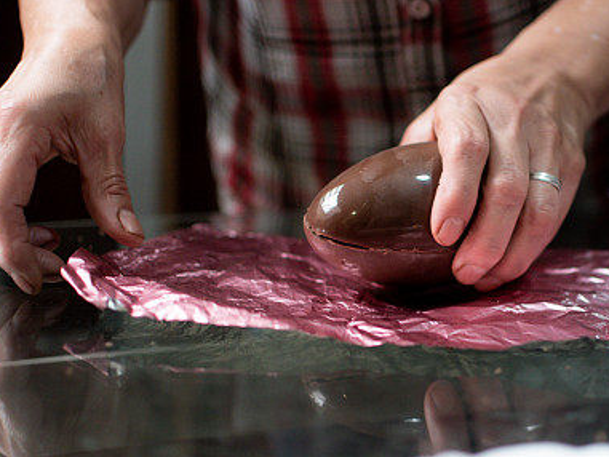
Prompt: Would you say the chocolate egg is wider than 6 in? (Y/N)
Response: N.

